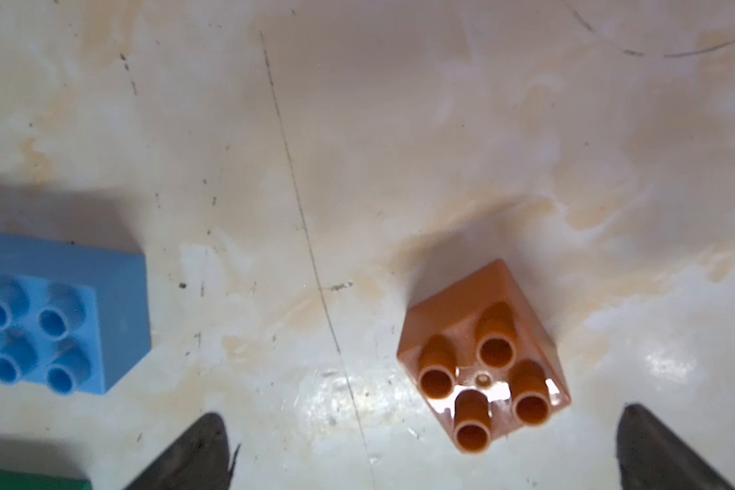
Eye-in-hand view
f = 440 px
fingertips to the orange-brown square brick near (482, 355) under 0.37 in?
No
